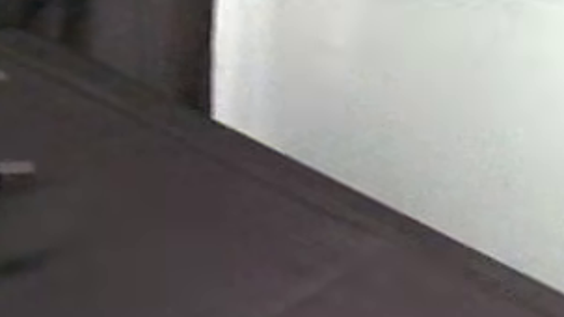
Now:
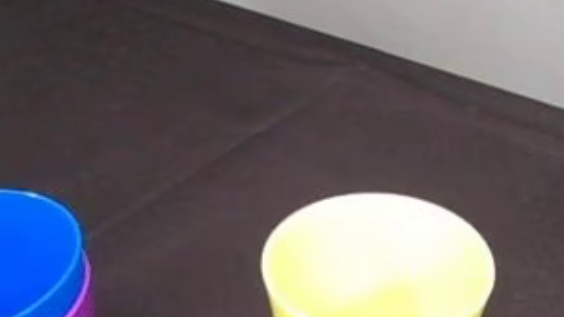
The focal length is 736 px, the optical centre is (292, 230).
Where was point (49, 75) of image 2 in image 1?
[123, 209]
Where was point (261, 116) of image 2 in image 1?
[313, 276]
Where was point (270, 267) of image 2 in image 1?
out of view
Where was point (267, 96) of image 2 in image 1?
[317, 255]
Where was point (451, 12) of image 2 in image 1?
[470, 169]
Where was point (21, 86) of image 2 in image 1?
[98, 218]
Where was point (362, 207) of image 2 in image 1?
out of view
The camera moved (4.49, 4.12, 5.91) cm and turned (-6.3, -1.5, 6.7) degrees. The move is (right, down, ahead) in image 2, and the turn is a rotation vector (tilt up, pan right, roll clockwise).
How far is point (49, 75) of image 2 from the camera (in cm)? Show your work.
Same point in image 1: (123, 209)
Lens distortion: small
Without the rotation = (123, 209) rotated by (6.3, 1.5, -6.7) degrees = (136, 147)
Parallax in x = 136 - 49 = 87 px
Pixels from centre = 136 - 292 = -156 px
Depth = (focal length * move right - pixels from centre * move ahead) / parallax = (736 * 4.49 - (-156) * 5.91) / 87 = (3304.64 - (-921.96)) / 87 = 4226.6 / 87 = 48.6 cm
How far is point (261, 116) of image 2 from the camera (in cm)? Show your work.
Same point in image 1: (313, 276)
Lens distortion: small
Without the rotation = (313, 276) rotated by (6.3, 1.5, -6.7) degrees = (333, 191)
Parallax in y = 191 - 116 = 75 px
Pixels from centre = 191 - 230 = -39 px
Depth = (focal length * move down - pixels from centre * move ahead) / parallax = (736 * 4.12 - (-39) * 5.91) / 75 = (3032.32 - (-230.49)) / 75 = 3262.81 / 75 = 43.5 cm
